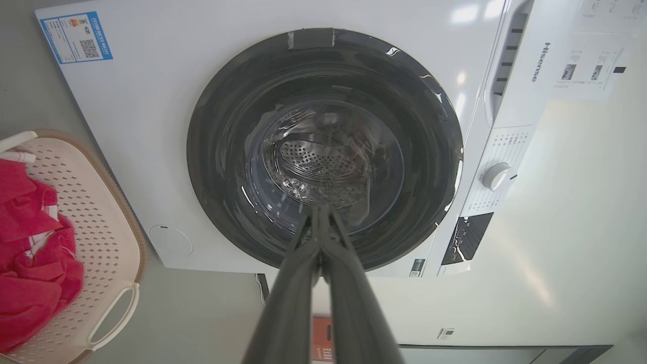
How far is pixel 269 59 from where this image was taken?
14.11 inches

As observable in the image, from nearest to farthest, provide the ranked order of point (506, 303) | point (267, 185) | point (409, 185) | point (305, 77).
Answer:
point (305, 77) → point (409, 185) → point (267, 185) → point (506, 303)

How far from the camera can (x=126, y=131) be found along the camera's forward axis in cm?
47.5

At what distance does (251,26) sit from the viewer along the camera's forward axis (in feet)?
1.182

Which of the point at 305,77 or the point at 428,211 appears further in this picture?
the point at 428,211

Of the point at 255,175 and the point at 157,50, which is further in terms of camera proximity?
the point at 255,175

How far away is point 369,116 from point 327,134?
9.3 cm

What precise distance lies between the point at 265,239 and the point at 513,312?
1.074 metres

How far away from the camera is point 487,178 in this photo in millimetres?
480

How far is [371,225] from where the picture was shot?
0.532 metres

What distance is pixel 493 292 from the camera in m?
0.896

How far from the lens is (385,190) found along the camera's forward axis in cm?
50.5

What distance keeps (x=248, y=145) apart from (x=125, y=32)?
0.849 ft

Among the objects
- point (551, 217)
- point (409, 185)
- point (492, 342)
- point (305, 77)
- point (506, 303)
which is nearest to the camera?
point (305, 77)

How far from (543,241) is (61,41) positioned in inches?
52.42

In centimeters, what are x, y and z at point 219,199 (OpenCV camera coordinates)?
(-20.8, 5.2, 50.5)

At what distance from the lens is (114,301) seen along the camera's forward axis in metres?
0.404

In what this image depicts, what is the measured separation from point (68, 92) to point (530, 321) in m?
1.692

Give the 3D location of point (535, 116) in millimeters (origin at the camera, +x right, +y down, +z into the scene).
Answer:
(376, -101, 422)

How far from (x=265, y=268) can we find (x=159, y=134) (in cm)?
40.3

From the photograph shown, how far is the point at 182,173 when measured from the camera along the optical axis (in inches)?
20.11

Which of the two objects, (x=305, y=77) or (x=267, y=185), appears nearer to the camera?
(x=305, y=77)

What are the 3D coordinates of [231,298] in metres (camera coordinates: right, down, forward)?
(-0.417, 0.575, 1.142)
